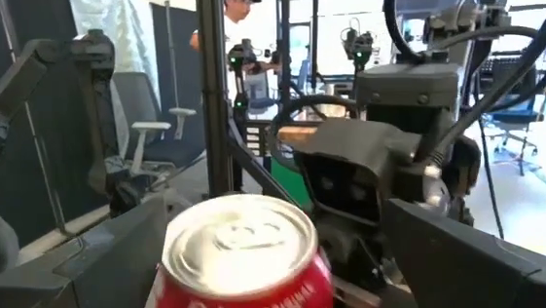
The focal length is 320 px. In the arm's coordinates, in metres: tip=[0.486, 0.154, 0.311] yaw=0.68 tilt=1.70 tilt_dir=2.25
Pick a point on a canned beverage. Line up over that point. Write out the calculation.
Canned beverage: pixel (247, 287)
Spot straight below the gripper: (284, 223)
Offset right in the picture ≈ -0.012 m
Offset up in the picture ≈ -0.026 m
Picture right, in the arm's axes = (cos(yaw), sin(yaw)) = (cos(0.68), sin(0.68)) = (0.778, 0.629)
Picture up, in the arm's axes = (-sin(yaw), cos(yaw)) = (-0.629, 0.778)
Move = offset right × picture right + offset up × picture up = -0.012 × (0.778, 0.629) + (-0.026) × (-0.629, 0.778) = (0.007, -0.028) m
Goal = tip + move = (0.486, 0.154) + (0.007, -0.028) = (0.493, 0.126) m
Length of the move = √(0.007² + (-0.028)²) = 0.029 m
Lined up to begin with (within 0.02 m)? 0.029 ≥ 0.02, so no
